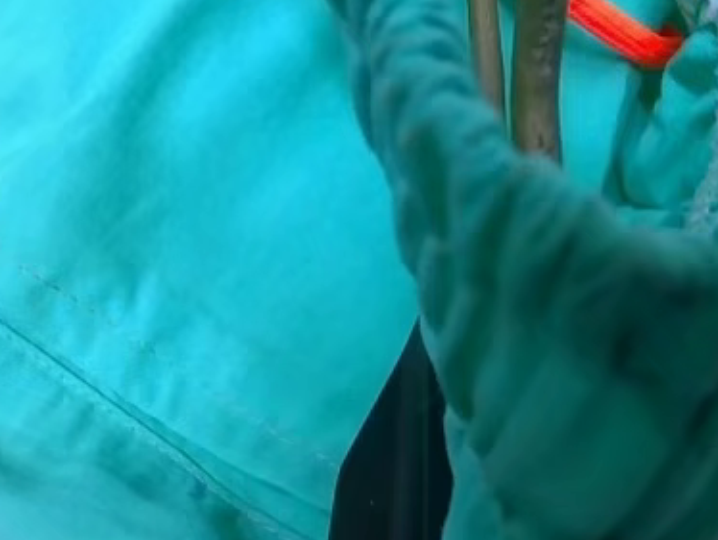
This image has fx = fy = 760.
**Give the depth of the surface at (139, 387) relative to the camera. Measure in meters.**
0.111

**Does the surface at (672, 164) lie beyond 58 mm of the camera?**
yes

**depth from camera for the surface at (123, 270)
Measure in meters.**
0.115

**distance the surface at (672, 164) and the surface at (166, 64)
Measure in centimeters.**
7.7

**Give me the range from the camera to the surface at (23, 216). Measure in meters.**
0.118

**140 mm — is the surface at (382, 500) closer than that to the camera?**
yes

